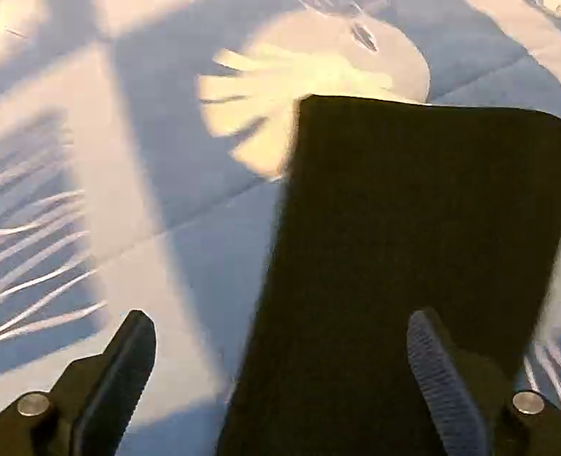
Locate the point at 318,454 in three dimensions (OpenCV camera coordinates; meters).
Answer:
(0.014, 0.085, 0.151)

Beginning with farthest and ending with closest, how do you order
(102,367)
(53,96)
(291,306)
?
1. (53,96)
2. (291,306)
3. (102,367)

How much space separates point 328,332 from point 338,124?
0.105 m

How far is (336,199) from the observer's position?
0.200m

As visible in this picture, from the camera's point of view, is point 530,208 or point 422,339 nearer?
point 422,339

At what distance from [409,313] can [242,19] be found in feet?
0.702

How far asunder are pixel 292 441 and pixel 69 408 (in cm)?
10.3

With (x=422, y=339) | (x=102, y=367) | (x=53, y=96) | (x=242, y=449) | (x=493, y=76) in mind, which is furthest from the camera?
(x=53, y=96)

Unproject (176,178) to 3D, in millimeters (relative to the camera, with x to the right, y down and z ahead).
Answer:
(-53, -25, 223)

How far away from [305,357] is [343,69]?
158 millimetres

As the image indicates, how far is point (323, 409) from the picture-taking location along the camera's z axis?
159 mm

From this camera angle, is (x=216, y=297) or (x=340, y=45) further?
(x=340, y=45)

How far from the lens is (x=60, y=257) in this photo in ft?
0.700

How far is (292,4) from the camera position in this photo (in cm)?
27.2

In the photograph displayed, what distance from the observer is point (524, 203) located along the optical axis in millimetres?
184

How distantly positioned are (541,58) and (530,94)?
3.5 cm

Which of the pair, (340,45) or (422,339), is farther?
(340,45)

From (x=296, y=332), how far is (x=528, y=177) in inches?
5.14

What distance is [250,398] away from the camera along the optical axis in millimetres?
166

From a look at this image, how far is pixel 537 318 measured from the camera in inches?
6.44

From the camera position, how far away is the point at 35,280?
0.687 ft

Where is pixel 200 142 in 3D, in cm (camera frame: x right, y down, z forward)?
(-4.3, -4.5, 23.1)

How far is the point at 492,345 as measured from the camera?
0.530 feet
